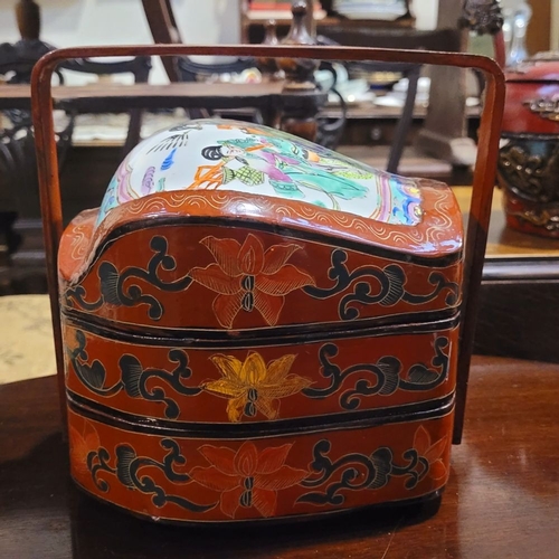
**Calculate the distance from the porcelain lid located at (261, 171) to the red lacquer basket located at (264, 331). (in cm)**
around 9.6 centimetres

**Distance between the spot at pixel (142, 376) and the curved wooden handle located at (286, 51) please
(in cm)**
around 21.0 centimetres

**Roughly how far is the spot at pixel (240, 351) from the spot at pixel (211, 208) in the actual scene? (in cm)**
around 8.4 centimetres

